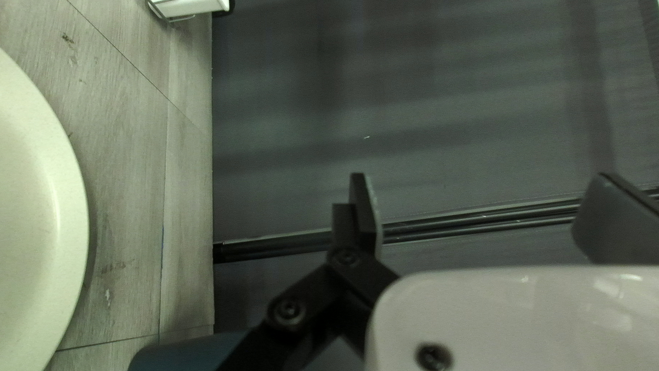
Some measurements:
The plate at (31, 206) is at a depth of 27.7 centimeters.
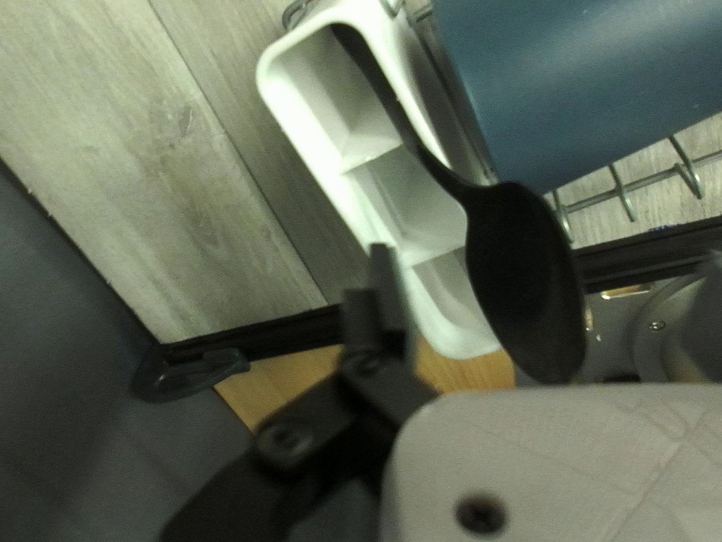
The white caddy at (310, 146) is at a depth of 20.4 centimeters.
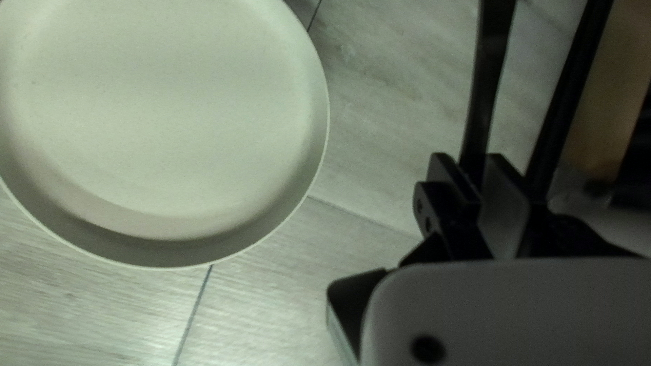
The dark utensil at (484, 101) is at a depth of 12.6 centimeters.
